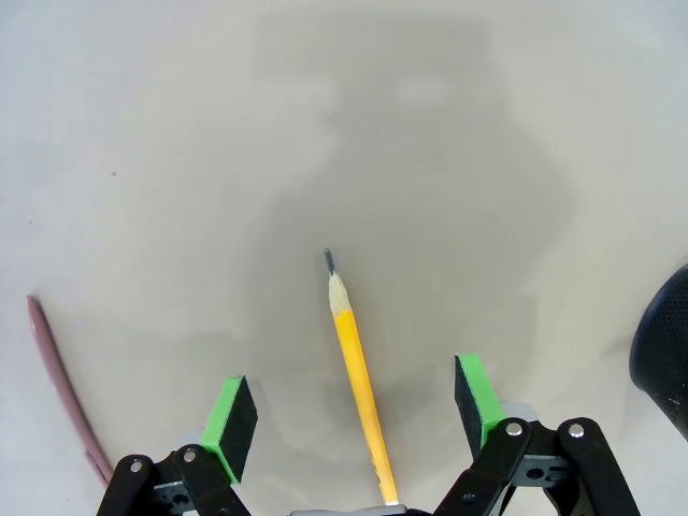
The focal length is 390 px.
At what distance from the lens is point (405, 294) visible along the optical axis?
0.146 meters

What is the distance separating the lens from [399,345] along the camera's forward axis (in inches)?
6.06

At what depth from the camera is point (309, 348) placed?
6.08 inches

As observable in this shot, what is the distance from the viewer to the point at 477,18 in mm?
109

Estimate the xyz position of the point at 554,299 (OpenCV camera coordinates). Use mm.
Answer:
(86, 14, 146)

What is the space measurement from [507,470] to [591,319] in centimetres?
10.2

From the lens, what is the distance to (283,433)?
17.2 centimetres

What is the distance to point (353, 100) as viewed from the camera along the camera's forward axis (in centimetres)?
12.1

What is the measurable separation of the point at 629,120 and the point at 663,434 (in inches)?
8.36

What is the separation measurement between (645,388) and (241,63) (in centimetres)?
23.6

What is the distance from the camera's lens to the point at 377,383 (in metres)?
0.161

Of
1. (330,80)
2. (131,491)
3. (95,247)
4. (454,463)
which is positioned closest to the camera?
(131,491)

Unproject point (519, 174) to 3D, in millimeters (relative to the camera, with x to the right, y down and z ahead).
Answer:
(62, -33, 129)

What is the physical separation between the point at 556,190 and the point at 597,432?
8.7 cm

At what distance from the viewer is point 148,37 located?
0.111m

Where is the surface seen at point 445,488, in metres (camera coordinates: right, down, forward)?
(0.055, 0.124, 0.189)

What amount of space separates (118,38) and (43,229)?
89 mm

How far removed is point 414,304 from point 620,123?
4.40 inches

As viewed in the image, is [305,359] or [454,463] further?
[454,463]

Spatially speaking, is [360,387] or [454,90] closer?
[454,90]

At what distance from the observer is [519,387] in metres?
0.163

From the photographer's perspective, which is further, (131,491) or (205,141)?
(205,141)

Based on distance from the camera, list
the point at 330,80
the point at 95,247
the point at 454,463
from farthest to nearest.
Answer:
the point at 454,463 → the point at 95,247 → the point at 330,80
